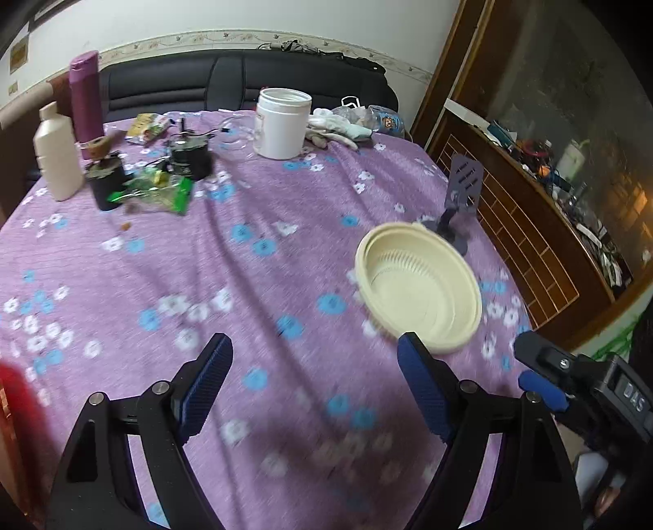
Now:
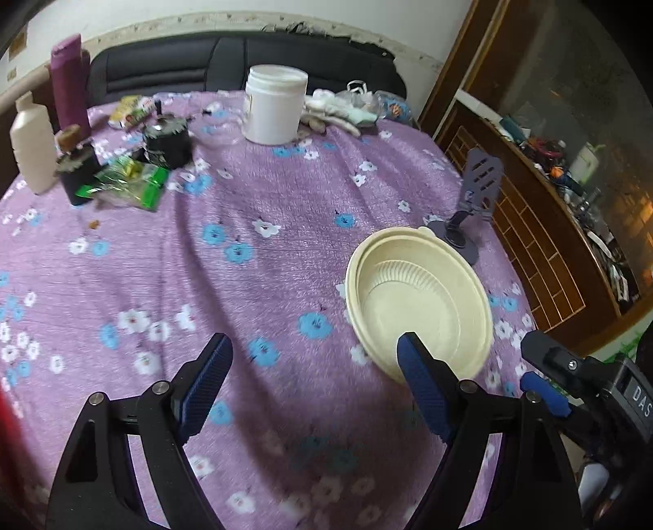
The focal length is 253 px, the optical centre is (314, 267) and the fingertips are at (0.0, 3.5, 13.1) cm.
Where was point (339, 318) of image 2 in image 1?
[352, 298]
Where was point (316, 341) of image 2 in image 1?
[333, 317]
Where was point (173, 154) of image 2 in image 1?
[195, 167]
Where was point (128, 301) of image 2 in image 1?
[167, 288]
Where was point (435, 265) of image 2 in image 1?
[429, 255]
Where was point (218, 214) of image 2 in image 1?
[244, 216]
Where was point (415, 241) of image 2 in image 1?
[410, 234]
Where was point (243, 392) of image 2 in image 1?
[274, 360]
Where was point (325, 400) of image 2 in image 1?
[345, 366]
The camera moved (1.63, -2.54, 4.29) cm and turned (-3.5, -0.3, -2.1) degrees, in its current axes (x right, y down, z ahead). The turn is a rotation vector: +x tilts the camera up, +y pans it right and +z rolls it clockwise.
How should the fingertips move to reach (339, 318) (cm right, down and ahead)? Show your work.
Same point in image 1: (352, 298)
Lens distortion: small
Without the rotation = (352, 298) rotated by (3.5, 0.3, 2.1) degrees = (352, 284)
Disparity in y = 284 − 318 = -34 px
Pixels from centre = 284 − 267 = 17 px
Depth = (focal length × move down − pixels from centre × move ahead) / disparity = (253 × (-2.54) − 17 × 4.29) / (-34) = (-642.62 − 72.93) / (-34) = -715.55 / (-34) = 21.0 cm
Right of the camera ≈ 2.2 cm
Down from the camera ≈ 4.4 cm
Offset = (right, down, depth) − fingertips = (2.2, 4.4, 21.0) − (0.0, 3.5, 13.1) = (2.2, 0.9, 7.9) cm
Is that point where the fingertips would close? no
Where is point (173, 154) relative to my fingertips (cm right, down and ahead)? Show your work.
Same point in image 1: (195, 167)
Lens distortion: too large to triangulate
Estimated depth ≈ 24.7 cm
Right of the camera ≈ -17.0 cm
Down from the camera ≈ -13.6 cm
Offset = (right, down, depth) − fingertips = (-17.0, -13.6, 24.7) − (0.0, 3.5, 13.1) = (-17.0, -17.1, 11.6) cm
Is that point where the fingertips would close? no
